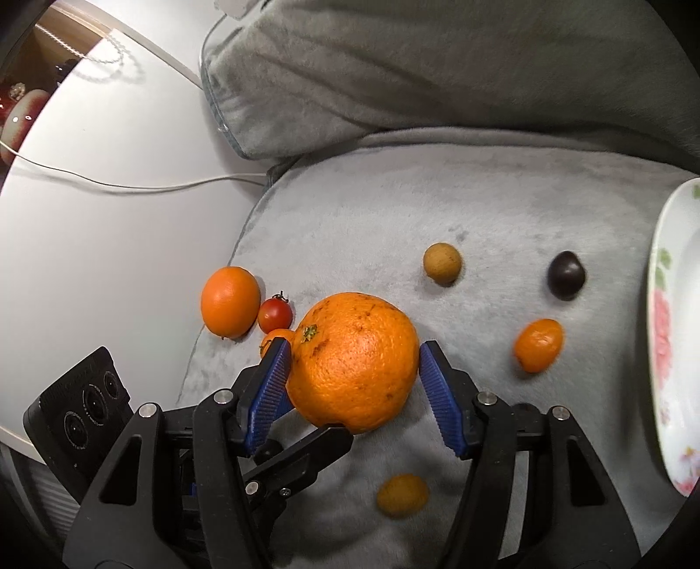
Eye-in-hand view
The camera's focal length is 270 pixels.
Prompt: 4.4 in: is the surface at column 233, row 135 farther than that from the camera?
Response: yes

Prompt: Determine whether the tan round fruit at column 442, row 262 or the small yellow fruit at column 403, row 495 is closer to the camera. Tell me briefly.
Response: The small yellow fruit is closest.

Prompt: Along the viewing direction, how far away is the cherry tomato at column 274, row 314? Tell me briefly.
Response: Roughly 8.7 in.

